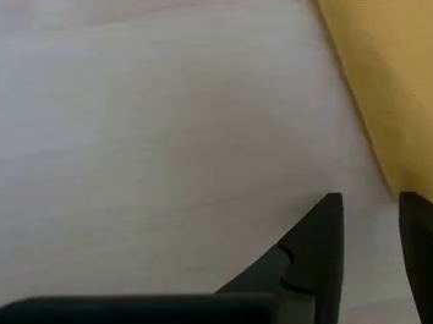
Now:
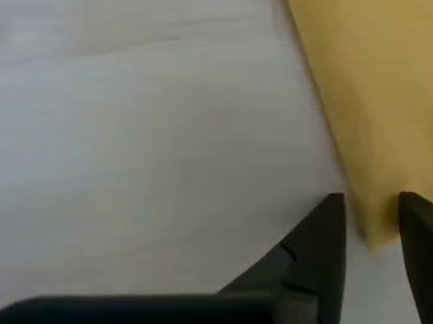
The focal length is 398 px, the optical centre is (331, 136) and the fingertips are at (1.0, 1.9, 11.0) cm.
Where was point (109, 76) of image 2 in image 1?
[128, 43]
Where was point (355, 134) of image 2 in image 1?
[378, 97]
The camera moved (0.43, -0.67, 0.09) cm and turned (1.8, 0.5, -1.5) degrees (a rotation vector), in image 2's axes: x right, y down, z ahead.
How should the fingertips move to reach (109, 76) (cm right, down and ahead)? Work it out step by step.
In image 1: (128, 43)
Lens distortion: small
Without the rotation = (128, 43) rotated by (-1.8, -0.5, 1.5) degrees = (127, 50)
Shift in y = 50 - 76 = -26 px
Pixels from centre = 50 - 136 = -86 px
Depth = (focal length * move down - pixels from centre * move ahead) / shift = (398 * (-0.67) - (-86) * 0.09) / (-26) = (-266.66 - (-7.74)) / (-26) = -258.92 / (-26) = 10.0 cm
Right of the camera = (x - centre x) * depth / focal length = (109 - 331) * 10.0 / 398 = -5.6 cm
Down from the camera = (y - centre y) * depth / focal length = (76 - 136) * 10.0 / 398 = -1.5 cm
Offset = (right, down, depth) - fingertips = (-5.6, -1.5, 10.0) - (1.0, 1.9, 11.0) = (-6.6, -3.4, -1.0) cm
Would closing now pinch that exact spot? no
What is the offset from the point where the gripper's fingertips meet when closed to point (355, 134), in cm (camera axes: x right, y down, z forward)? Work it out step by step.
In image 1: (378, 97)
Lens distortion: small
Without the rotation = (378, 97) rotated by (-1.8, -0.5, 1.5) degrees = (375, 111)
Shift in y = 111 - 134 = -23 px
Pixels from centre = 111 - 136 = -25 px
Depth = (focal length * move down - pixels from centre * move ahead) / shift = (398 * (-0.67) - (-25) * 0.09) / (-23) = (-266.66 - (-2.25)) / (-23) = -264.41 / (-23) = 11.5 cm
Right of the camera = (x - centre x) * depth / focal length = (355 - 331) * 11.5 / 398 = 0.7 cm
Down from the camera = (y - centre y) * depth / focal length = (134 - 136) * 11.5 / 398 = -0.1 cm
Offset = (right, down, depth) - fingertips = (0.7, -0.1, 11.5) - (1.0, 1.9, 11.0) = (-0.3, -2.0, 0.5) cm
Would closing now pinch that exact spot? maybe
